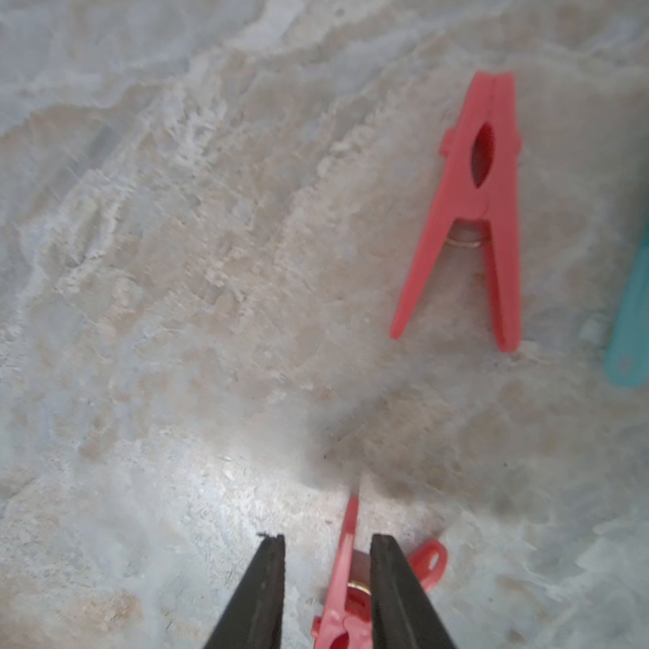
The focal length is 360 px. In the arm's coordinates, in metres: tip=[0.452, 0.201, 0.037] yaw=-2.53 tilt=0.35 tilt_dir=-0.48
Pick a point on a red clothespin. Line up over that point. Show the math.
Red clothespin: at (343, 590)
Going straight down, the gripper lands at: (336, 521)
Gap right in the picture ≈ 0.002 m
Gap up in the picture ≈ -0.016 m
Picture right, in the arm's axes = (cos(yaw), sin(yaw)) = (cos(-2.53), sin(-2.53)) = (-0.819, -0.574)
Picture up, in the arm's axes = (-sin(yaw), cos(yaw)) = (0.574, -0.819)
Move = gap right × picture right + gap up × picture up = 0.002 × (-0.819, -0.574) + (-0.016) × (0.574, -0.819) = (-0.011, 0.012) m
New position = tip + move = (0.452, 0.201) + (-0.011, 0.012) = (0.441, 0.213) m
Length of the move = √((-0.011)² + 0.012²) = 0.016 m
Lined up before the move (within 0.02 m)? 0.016 < 0.02, so yes
